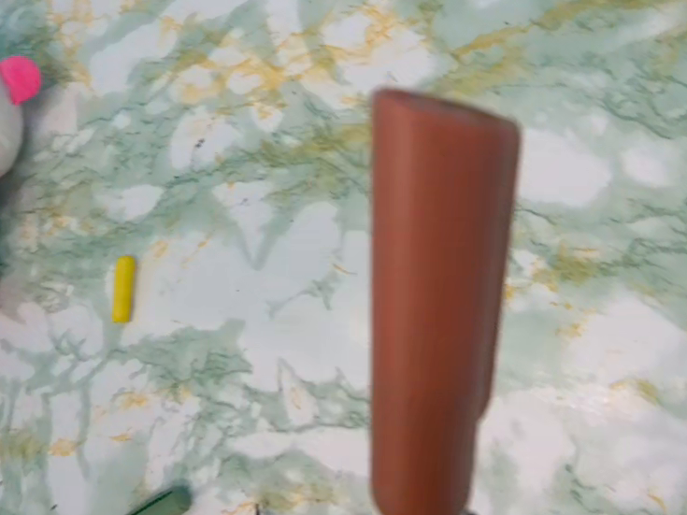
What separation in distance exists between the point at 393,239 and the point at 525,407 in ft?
0.86

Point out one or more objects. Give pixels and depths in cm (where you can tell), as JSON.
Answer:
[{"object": "short yellow cap", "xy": [122, 286], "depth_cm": 44.0}, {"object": "stubby brown plastic cap", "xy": [440, 309]}]

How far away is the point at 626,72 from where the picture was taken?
28.8cm

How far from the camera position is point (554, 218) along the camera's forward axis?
0.30 metres

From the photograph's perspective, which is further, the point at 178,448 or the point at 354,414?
the point at 178,448

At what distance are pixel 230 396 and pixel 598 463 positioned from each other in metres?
0.21

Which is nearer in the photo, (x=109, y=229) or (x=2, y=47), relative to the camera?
(x=109, y=229)

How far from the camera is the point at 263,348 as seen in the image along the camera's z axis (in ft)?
1.25

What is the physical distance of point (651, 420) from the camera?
26.6 centimetres

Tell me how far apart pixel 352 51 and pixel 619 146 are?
16.8cm

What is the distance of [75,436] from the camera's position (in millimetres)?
451

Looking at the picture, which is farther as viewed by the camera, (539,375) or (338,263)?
(338,263)

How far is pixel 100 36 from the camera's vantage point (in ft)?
1.67

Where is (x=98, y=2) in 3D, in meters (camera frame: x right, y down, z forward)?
(-0.198, -0.199, 0.516)

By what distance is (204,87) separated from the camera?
1.437 ft

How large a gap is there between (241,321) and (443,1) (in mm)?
215

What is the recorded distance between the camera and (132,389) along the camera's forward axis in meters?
0.43

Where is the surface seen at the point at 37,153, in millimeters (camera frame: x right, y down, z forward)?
(-243, -82, 525)
